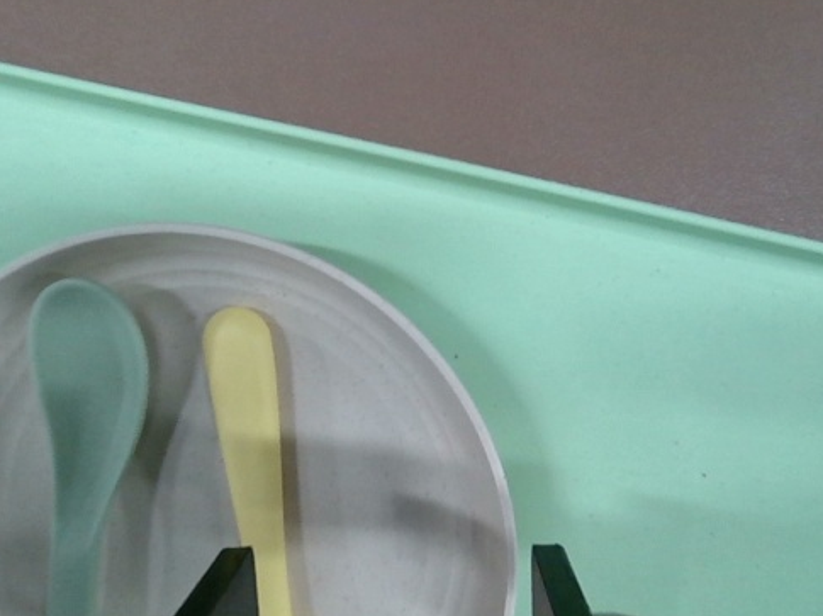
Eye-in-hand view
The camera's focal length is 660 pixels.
After mirroring the image left-to-right, is the grey-green spoon at 87,348 on the right or left side? -> Right.
If you ran np.fliplr on the photo, which side would the rectangular light-green tray at 728,408 appear on, left or right? -> Left.
